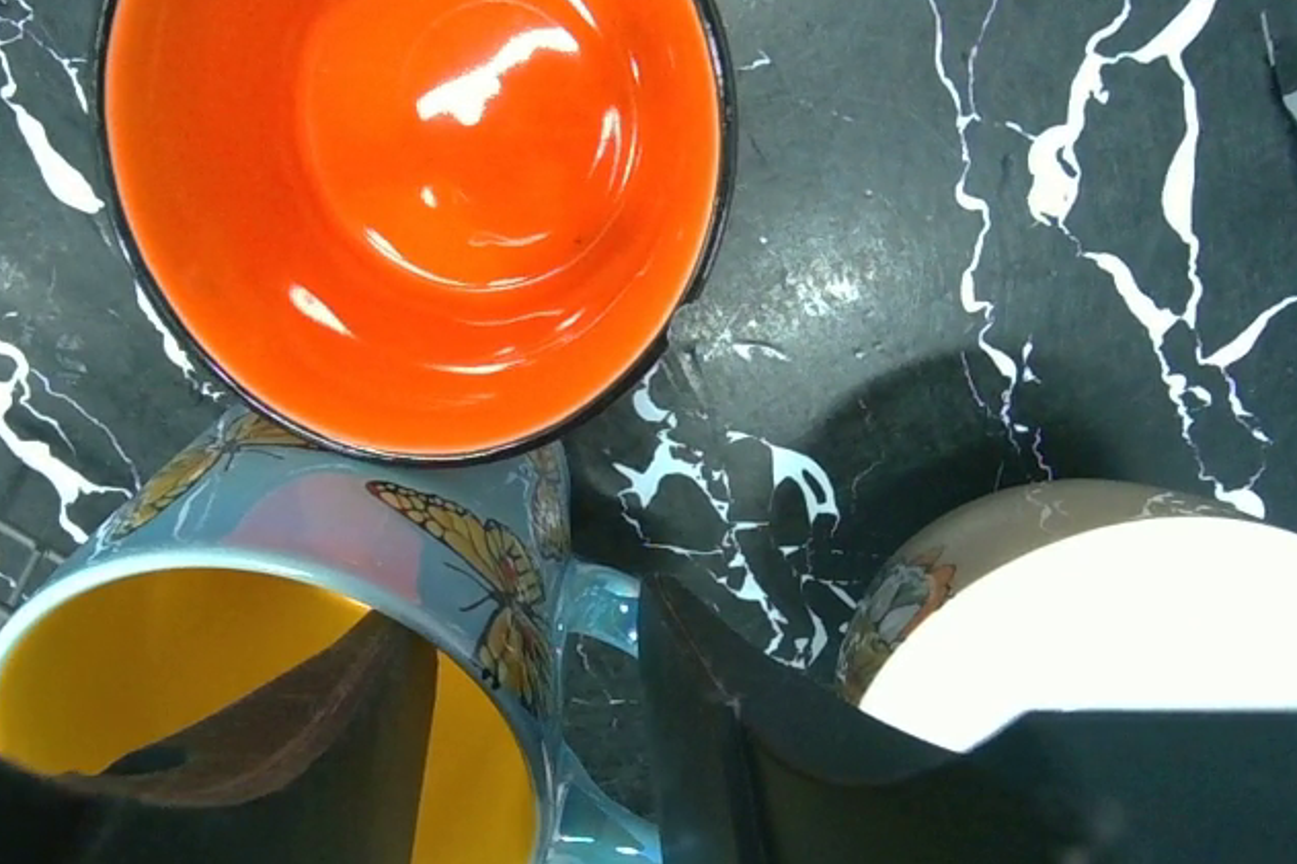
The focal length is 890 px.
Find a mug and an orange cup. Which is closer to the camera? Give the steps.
Mug: at (278, 536), depth: about 11.7 cm
Orange cup: at (423, 152), depth: about 18.8 cm
Comparison: 11.7 < 18.8
Closer to the camera: mug
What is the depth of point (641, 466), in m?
0.230
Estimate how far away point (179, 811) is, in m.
0.044
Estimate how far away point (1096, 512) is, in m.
0.172
